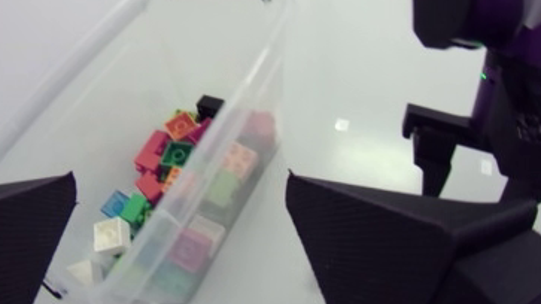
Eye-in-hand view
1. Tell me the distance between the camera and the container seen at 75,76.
27.1 cm
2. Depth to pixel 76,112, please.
28.2 cm
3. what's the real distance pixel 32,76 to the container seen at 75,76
29.4 cm
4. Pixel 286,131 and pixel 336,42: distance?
18.1 cm
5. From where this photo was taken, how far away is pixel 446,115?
22.8 cm
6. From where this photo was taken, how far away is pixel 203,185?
19.0 cm
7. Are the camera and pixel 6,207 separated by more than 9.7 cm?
nope
